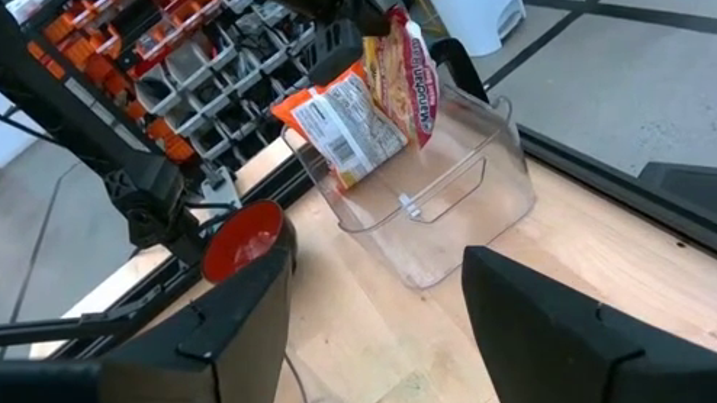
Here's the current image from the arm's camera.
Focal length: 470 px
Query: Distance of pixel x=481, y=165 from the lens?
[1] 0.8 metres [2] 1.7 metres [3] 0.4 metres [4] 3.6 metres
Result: 3
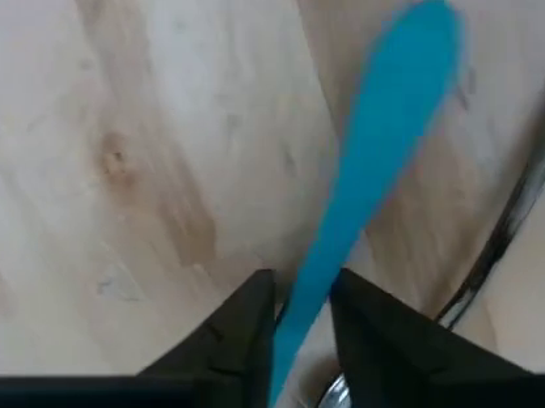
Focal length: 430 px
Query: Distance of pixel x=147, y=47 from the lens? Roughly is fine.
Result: 0.1 metres.
